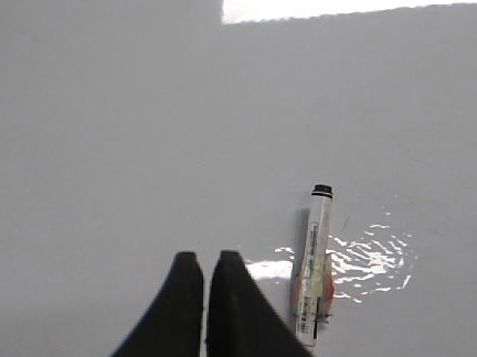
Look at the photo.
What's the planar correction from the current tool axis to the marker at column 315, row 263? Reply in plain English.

To line the gripper up with the marker at column 315, row 263 in its own frame, it should move 8.0 centimeters right and 14.8 centimeters down.

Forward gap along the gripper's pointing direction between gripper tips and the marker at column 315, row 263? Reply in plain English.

The fingertips would draw even with the marker at column 315, row 263 after a forward move of 23.2 centimeters.

